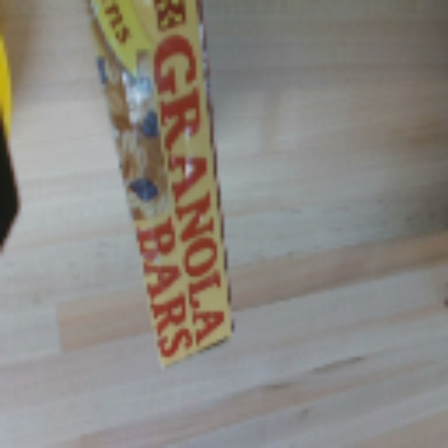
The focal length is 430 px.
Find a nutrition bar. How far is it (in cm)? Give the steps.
Location: (173, 183)
Edge pixels: (124, 182), (214, 171)
Size in pixels = sqrt((214 - 124)^2 + (182 - 171)^2) = 91 px
Physical size ≈ 3.3 cm
Distance = focal length * physical size / size in pixels = 430 * 3.3 / 91 = 15.6 cm
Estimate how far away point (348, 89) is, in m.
0.313
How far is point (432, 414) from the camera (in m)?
0.536
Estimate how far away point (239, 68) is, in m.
0.282
